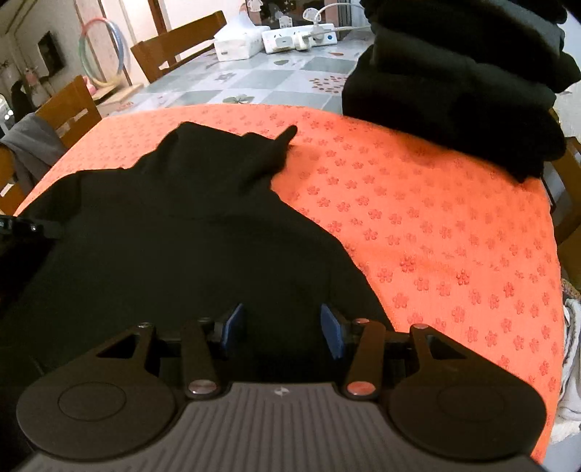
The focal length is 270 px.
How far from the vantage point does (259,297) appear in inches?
6.62

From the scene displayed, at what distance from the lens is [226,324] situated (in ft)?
0.329

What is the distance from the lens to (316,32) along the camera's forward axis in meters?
0.509

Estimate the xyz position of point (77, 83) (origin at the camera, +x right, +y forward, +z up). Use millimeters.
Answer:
(-569, 477, 444)

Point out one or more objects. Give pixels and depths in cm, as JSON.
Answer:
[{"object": "mat", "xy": [435, 225], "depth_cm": 20.1}]

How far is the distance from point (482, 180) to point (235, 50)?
599 mm

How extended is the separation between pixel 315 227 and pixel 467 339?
0.134 metres

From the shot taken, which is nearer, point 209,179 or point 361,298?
point 361,298

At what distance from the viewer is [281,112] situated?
12.71 inches

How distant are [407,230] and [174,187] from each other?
21.0 cm

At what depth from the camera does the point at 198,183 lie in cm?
23.3

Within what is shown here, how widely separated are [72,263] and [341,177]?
281 mm

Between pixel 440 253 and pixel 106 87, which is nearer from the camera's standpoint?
pixel 440 253

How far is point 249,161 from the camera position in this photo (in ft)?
0.771

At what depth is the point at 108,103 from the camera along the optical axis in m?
2.067

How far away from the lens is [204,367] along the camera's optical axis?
65mm

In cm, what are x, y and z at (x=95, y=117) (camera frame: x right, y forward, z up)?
(-53.5, 56.8, 36.1)

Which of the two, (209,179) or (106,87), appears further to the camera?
(106,87)
